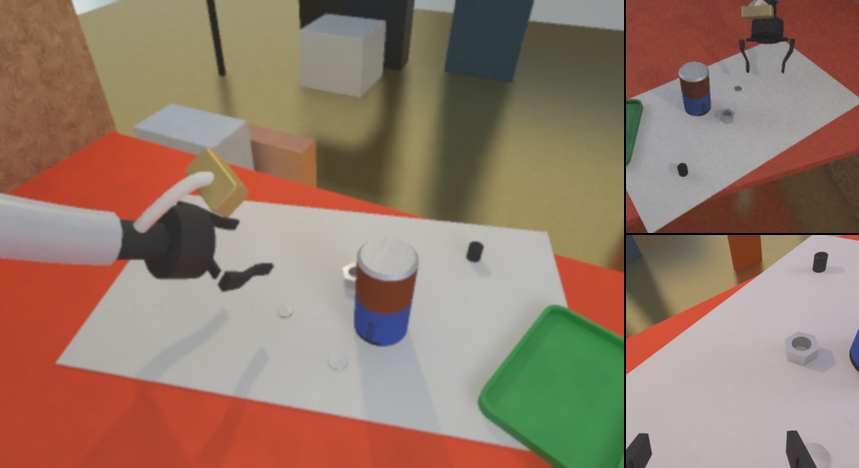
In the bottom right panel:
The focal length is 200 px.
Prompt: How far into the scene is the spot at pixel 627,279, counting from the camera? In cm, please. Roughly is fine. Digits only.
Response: 233

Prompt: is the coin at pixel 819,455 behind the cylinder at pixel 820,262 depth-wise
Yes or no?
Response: No

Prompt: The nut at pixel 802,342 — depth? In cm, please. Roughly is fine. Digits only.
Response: 23

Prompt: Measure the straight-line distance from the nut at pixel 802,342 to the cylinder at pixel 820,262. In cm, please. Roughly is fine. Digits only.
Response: 16

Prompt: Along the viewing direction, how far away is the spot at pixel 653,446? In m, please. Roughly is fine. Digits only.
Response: 0.19

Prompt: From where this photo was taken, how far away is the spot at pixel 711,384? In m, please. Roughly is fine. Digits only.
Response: 0.22

